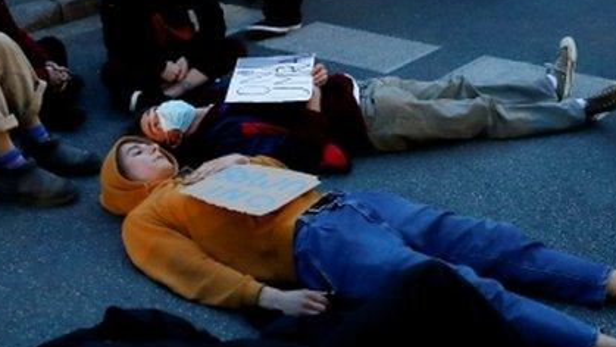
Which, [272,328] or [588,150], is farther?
[588,150]

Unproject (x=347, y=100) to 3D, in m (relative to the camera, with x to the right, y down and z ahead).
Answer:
(0.19, -0.35, 4.16)

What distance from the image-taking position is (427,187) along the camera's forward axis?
388cm

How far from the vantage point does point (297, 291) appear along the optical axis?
2751mm

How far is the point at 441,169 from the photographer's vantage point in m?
4.04

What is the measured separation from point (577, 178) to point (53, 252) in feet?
7.58

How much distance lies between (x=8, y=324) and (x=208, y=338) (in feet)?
2.91

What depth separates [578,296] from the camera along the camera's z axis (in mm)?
2945

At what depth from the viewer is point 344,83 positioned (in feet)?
13.8

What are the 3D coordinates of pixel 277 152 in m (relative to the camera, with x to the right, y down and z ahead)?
(-0.14, -0.09, 3.76)

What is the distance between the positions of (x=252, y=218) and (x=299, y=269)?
0.25 meters

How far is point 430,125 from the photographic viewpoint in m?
4.17

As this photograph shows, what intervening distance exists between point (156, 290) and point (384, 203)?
895 mm

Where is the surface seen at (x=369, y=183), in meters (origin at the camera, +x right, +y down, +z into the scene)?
(0.28, 0.05, 3.94)

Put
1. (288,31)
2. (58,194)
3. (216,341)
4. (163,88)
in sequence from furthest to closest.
(288,31)
(163,88)
(58,194)
(216,341)

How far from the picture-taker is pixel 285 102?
4013mm

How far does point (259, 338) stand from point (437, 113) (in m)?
2.03

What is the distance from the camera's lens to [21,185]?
3.72m

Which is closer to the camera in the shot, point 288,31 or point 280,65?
point 280,65

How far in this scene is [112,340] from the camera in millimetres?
2443

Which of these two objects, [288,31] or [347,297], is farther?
[288,31]

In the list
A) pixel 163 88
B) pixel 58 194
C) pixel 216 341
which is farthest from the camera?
pixel 163 88

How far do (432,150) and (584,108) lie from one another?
0.85 meters
